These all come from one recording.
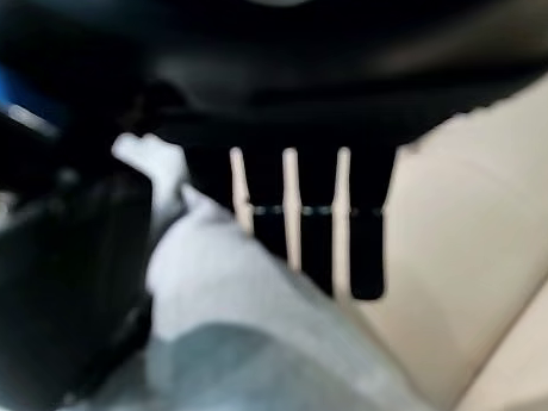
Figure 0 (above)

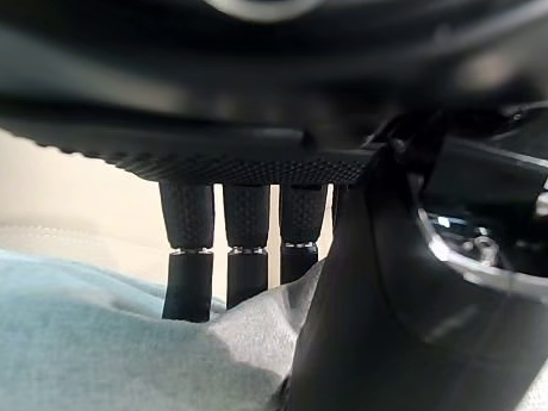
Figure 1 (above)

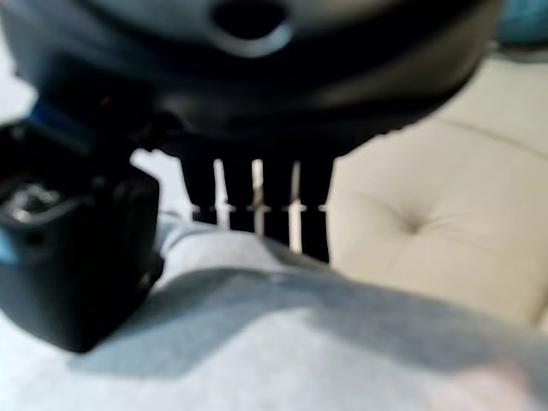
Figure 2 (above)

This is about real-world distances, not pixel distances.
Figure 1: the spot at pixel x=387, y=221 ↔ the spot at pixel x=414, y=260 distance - 0.9 cm
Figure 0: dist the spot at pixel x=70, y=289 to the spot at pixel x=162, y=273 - 5.4 cm
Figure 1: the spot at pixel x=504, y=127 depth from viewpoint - 6.4 cm
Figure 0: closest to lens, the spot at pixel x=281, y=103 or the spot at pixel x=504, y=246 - the spot at pixel x=281, y=103
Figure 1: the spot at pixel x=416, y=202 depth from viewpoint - 6.5 cm
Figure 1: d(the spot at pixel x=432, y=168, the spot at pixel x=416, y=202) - 0.7 cm
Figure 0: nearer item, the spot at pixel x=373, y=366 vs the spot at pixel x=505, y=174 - the spot at pixel x=373, y=366
